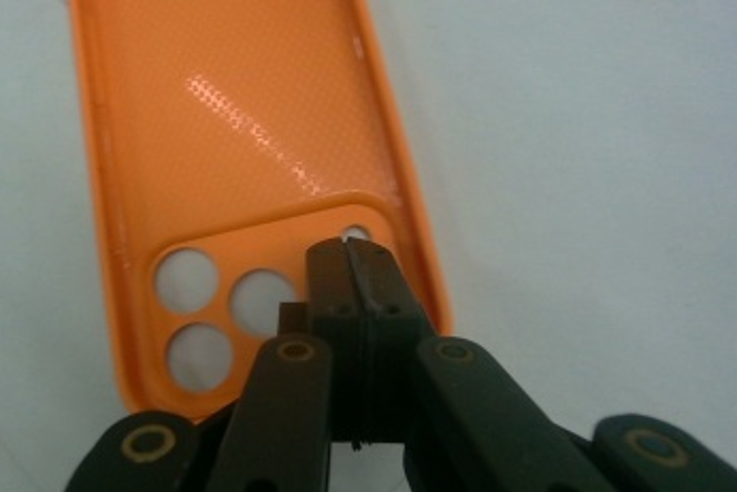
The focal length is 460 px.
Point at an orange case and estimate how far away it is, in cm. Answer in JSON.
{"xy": [248, 143], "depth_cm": 12.0}
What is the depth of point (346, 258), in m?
0.091
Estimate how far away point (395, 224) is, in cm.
11.5
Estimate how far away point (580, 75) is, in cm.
11.8
